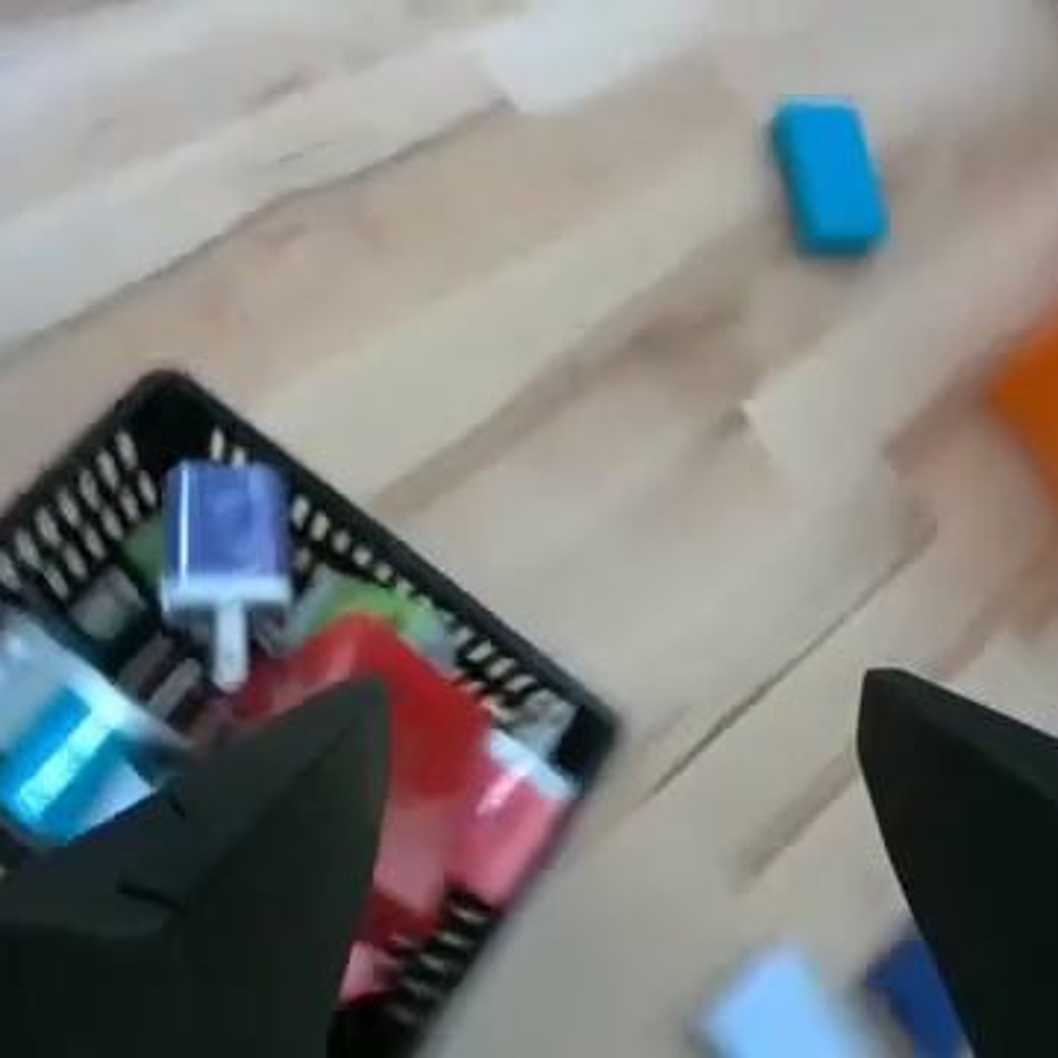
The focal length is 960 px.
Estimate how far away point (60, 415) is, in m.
0.278
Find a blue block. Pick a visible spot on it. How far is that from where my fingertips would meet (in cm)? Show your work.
Where the fingertips would meet: at (634, 705), depth: about 11.0 cm
Blue block: at (841, 218), depth: about 38.0 cm
Ahead = object depth - fingertip depth = 38.0 - 11.0 = 27.0 cm
Right of the fingertips: about 10.8 cm
Down from the fingertips: about -14.7 cm
Straight-line distance = sqrt(ahead^2 + right^2 + down^2) = sqrt(27.0^2 + 10.8^2 + (-14.7)^2) = 32.6 cm
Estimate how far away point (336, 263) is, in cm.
31.8
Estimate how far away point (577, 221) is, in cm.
35.5
